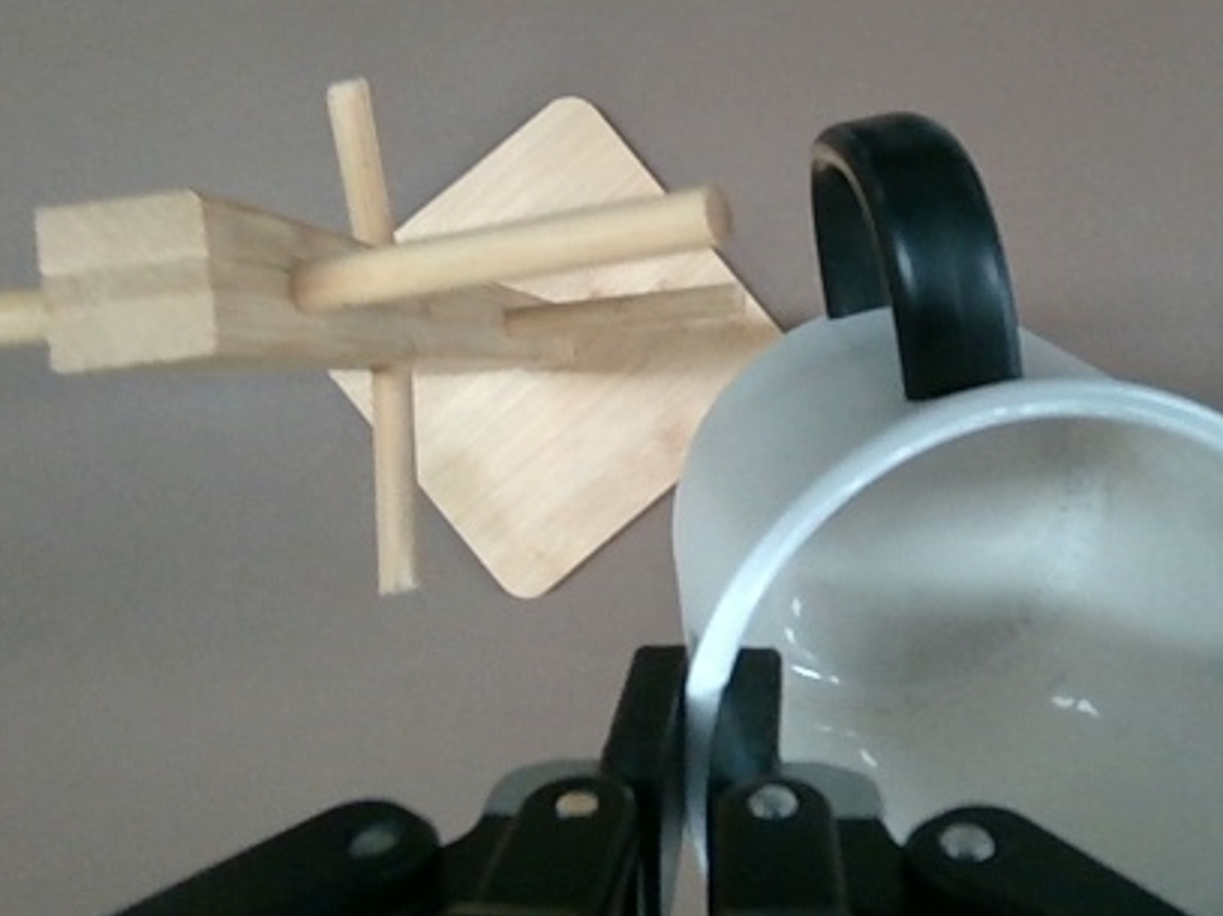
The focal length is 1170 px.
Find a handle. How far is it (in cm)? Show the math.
Pixel: (911, 253)
Edge pixels: (882, 114), (939, 397)
Apparent size = √((939 − 882)² + (397 − 114)²) = 289 px
True size ≈ 4.1 cm
Distance from the camera = focal length × true size ÷ apparent size = 1170 × 4.1 ÷ 289 = 16.6 cm
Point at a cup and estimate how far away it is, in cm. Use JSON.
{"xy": [1068, 635], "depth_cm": 22.2}
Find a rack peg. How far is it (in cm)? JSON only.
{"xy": [527, 253], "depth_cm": 18.6}
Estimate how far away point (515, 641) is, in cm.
50.6
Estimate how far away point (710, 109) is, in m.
0.517
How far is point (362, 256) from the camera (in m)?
0.200
